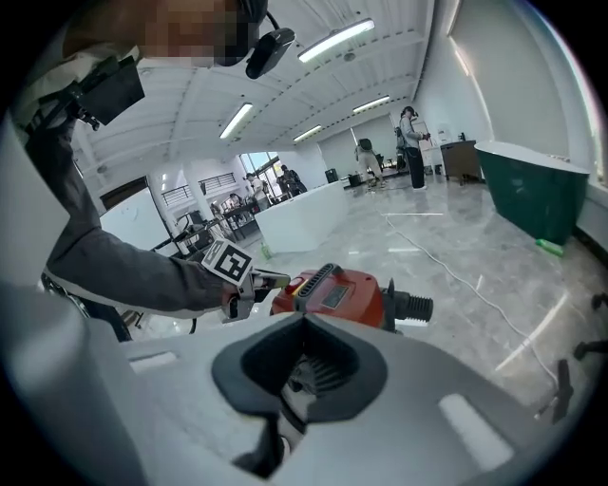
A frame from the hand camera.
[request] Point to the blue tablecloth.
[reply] The camera can't see the blue tablecloth from here.
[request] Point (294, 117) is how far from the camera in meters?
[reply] 3.58 metres
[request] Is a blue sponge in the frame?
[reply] no
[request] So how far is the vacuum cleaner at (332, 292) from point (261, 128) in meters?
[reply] 4.99 metres
